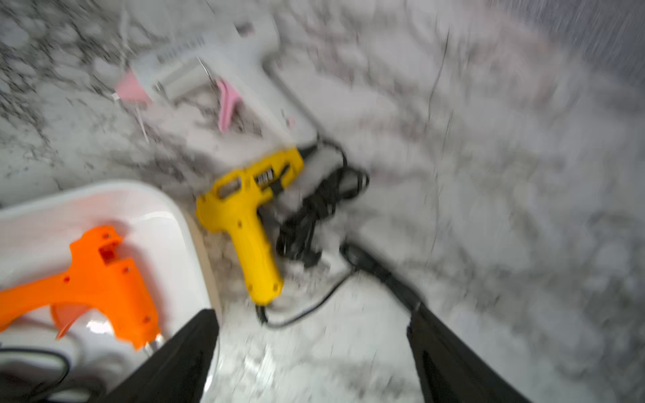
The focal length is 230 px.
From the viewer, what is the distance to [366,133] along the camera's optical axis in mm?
279

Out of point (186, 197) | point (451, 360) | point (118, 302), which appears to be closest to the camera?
point (451, 360)

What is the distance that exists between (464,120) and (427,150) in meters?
0.075

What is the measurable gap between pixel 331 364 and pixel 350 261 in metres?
0.099

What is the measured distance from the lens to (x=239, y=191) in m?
0.220

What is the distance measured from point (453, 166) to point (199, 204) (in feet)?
1.011

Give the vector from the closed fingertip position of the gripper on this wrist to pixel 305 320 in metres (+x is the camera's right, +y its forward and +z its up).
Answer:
(-0.010, 0.140, -0.071)

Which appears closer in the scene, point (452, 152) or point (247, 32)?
point (247, 32)

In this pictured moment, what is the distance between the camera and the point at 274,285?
216 millimetres

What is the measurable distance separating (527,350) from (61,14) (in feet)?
2.080

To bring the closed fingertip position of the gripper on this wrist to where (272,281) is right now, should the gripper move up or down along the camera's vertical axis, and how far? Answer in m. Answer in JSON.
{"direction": "down", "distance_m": 0.025}

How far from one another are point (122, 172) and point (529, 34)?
0.577 metres

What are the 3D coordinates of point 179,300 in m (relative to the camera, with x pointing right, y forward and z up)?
(-0.129, 0.215, -0.093)

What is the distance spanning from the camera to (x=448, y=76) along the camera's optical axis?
0.316 metres

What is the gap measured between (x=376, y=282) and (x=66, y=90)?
1.226ft

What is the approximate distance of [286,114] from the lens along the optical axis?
24.7 centimetres

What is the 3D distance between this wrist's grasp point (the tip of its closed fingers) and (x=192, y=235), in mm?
140

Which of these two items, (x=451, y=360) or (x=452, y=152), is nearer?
(x=451, y=360)

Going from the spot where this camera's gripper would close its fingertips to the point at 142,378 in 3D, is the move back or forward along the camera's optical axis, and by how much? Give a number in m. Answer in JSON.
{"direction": "back", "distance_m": 0.034}

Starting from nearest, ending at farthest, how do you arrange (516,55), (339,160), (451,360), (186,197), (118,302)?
1. (451,360)
2. (118,302)
3. (186,197)
4. (339,160)
5. (516,55)

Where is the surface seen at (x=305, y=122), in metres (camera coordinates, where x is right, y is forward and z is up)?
(-0.011, 0.261, 0.079)

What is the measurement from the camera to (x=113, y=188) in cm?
19.4

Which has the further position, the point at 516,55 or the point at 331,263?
the point at 516,55

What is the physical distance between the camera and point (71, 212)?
0.202 meters

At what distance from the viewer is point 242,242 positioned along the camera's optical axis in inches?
8.30

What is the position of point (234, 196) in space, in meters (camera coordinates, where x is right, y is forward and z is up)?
(-0.076, 0.215, -0.001)

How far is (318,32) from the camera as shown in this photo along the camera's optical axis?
289mm
